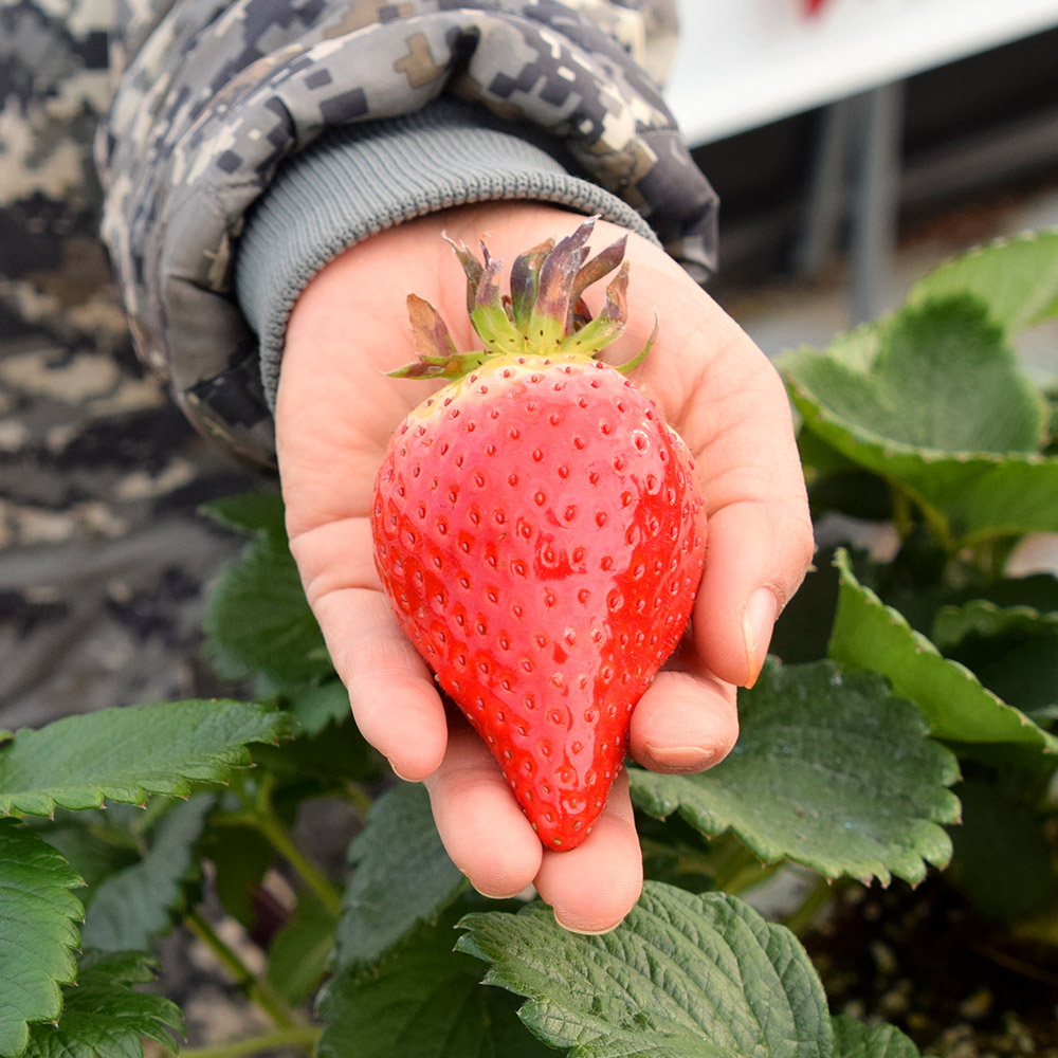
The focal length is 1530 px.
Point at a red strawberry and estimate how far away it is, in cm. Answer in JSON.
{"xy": [542, 530], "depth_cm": 21.2}
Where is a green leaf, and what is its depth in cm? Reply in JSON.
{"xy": [821, 779], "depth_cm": 24.0}
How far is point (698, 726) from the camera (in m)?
0.211
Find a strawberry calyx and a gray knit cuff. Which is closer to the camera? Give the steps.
Strawberry calyx: pixel (528, 308), depth: about 22.6 cm
Gray knit cuff: pixel (387, 197), depth: about 25.6 cm
Depths: 22.6 < 25.6
Closer to the camera: strawberry calyx
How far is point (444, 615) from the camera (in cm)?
21.8
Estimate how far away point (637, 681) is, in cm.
21.8
